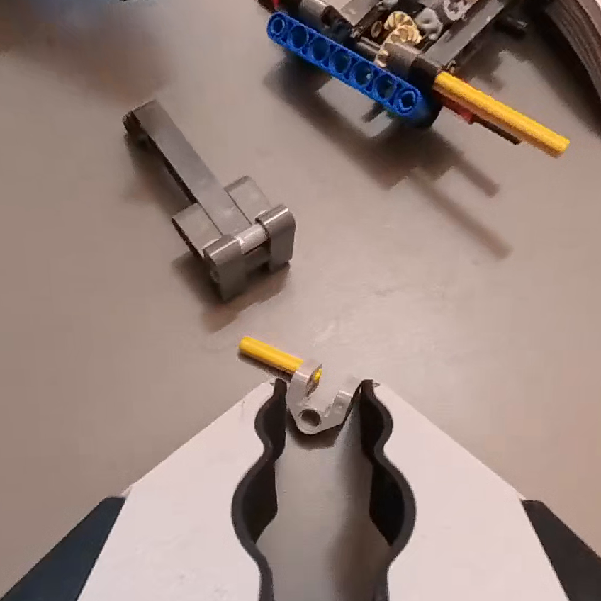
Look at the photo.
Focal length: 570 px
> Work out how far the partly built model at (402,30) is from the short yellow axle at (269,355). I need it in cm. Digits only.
10.4
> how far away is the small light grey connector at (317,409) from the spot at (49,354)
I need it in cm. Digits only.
7.4
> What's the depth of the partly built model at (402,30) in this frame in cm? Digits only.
18.9
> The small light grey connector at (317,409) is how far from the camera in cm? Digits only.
14.9
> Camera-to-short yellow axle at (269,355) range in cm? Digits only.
15.6
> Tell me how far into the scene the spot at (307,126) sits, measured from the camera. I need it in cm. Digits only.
19.7
